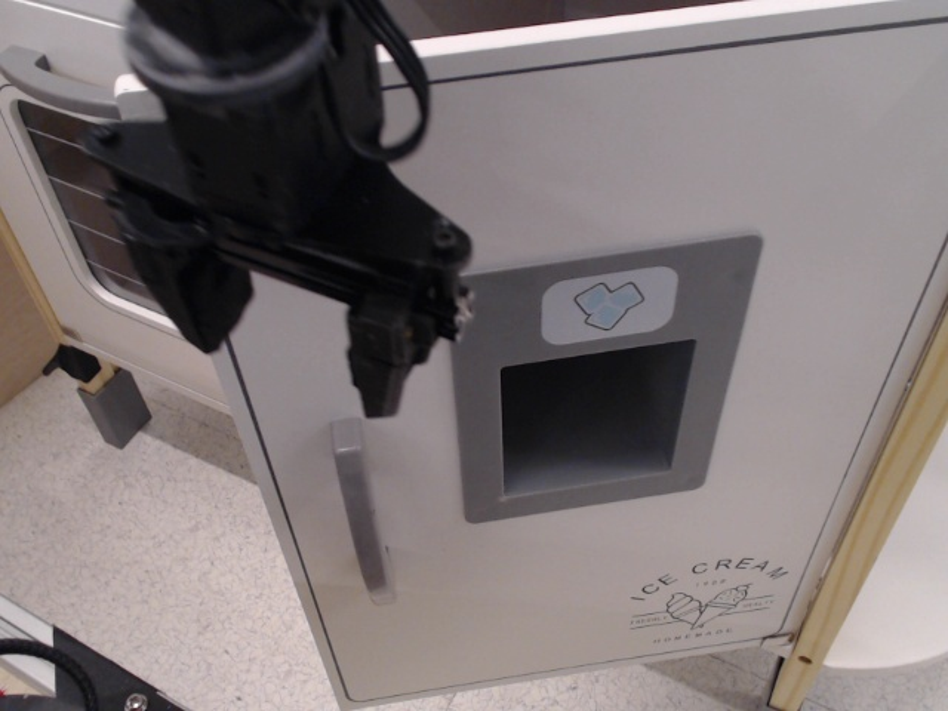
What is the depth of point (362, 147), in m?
0.221
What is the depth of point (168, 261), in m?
0.232
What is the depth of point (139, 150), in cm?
22.2
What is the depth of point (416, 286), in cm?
21.3
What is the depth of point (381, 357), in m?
0.223
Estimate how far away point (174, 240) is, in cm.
23.1
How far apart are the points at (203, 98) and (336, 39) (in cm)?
3.7
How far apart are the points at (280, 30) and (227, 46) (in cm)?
1.2
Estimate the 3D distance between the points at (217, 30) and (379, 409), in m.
0.115
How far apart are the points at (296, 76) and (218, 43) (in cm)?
1.6
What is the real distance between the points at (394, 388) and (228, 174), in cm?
7.0
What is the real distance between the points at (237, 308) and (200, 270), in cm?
2.5
